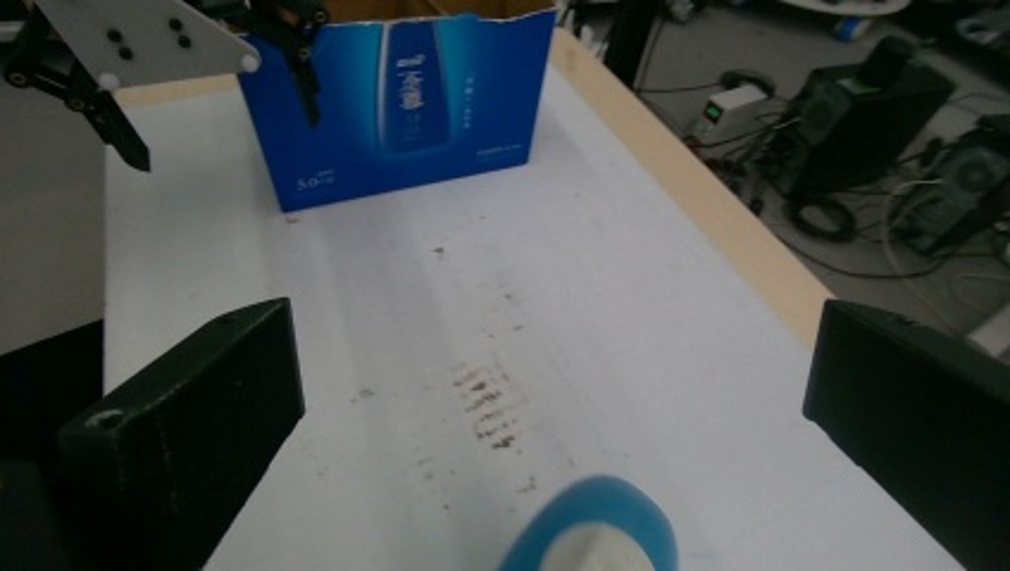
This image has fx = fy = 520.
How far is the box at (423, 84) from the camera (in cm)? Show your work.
Actual size ~ 24.5 cm
Endpoints: (253, 118), (547, 60)
Size in pixels = sqrt((547 - 253)**2 + (118 - 60)**2) = 300 px
Depth = focal length * actual size / size in pixels = 520 * 24.5 / 300 = 42.5 cm
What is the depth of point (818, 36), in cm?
230.2
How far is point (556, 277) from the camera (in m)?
0.450
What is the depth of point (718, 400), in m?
0.388
